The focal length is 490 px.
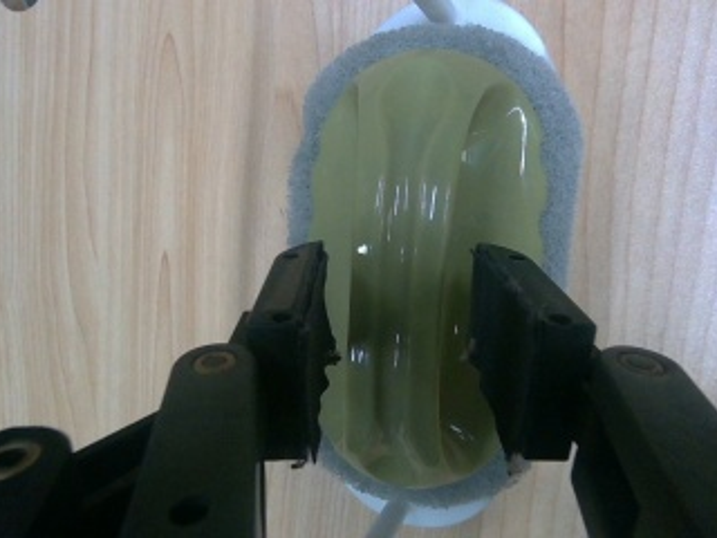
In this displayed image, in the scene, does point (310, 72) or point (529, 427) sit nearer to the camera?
point (529, 427)

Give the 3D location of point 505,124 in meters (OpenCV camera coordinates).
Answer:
(0.033, -0.033, 0.110)

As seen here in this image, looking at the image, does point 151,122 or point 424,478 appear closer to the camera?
point 424,478

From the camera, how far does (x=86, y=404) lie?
10.26 inches

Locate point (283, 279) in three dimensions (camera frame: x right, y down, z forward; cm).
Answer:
(-1.4, 0.2, 9.2)

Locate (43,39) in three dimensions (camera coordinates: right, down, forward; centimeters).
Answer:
(-15.7, -11.5, 23.9)

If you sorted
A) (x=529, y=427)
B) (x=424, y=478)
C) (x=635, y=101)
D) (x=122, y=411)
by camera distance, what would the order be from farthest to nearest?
(x=122, y=411)
(x=635, y=101)
(x=424, y=478)
(x=529, y=427)

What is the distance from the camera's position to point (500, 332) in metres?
0.088

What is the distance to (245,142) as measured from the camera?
7.89 inches

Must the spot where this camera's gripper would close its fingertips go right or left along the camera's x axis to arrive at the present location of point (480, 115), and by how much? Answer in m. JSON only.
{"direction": "right", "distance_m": 0.018}

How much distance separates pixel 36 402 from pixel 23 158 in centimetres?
13.8

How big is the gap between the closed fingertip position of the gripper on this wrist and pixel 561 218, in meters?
0.052

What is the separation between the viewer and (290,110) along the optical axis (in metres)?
0.191

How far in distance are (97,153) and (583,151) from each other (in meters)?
0.215

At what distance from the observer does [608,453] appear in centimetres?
6.4

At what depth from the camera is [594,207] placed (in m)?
0.155

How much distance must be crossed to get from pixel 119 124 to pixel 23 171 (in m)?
0.075

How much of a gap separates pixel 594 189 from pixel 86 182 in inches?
8.97

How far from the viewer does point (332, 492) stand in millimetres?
207

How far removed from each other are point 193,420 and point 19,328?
27.7cm

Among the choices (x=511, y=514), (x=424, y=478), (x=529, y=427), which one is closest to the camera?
(x=529, y=427)

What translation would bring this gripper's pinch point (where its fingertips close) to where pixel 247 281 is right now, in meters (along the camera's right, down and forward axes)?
(-0.056, -0.002, 0.095)

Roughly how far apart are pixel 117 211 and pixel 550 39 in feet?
0.655

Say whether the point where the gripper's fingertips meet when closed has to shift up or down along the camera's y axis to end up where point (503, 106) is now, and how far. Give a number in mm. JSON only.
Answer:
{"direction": "up", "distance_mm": 44}

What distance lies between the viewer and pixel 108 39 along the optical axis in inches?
8.78

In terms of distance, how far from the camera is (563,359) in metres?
0.074

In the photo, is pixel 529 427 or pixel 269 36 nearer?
pixel 529 427
